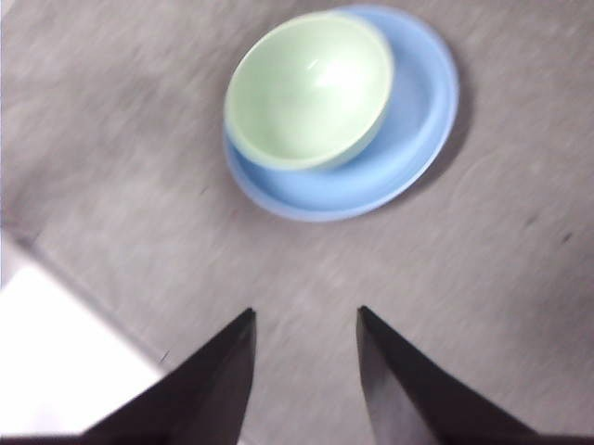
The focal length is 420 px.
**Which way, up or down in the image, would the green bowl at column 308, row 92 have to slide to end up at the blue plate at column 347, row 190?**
down

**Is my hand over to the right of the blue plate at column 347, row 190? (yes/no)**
no

